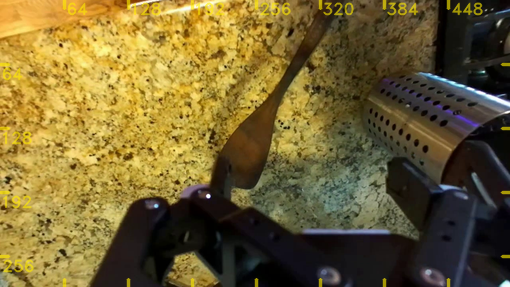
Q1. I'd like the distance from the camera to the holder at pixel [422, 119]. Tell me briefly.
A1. 31.6 cm from the camera.

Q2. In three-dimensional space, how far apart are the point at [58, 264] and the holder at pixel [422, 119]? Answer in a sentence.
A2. That's roughly 58.4 cm.

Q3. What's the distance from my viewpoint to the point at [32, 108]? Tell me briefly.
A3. Maybe 37.9 cm.

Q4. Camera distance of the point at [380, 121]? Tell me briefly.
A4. About 38.3 cm from the camera.

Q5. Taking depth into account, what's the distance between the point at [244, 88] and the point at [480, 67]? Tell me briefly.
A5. Looks like 33.0 cm.

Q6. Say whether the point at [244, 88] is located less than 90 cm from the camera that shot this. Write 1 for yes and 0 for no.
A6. 1

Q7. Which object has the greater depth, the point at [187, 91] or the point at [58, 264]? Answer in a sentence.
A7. The more distant is the point at [58, 264].

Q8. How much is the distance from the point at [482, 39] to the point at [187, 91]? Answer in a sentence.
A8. It comes to 42.1 cm.

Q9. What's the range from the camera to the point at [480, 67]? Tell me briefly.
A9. 40.8 cm.

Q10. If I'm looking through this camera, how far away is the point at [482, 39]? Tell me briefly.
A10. Depth: 41.5 cm.

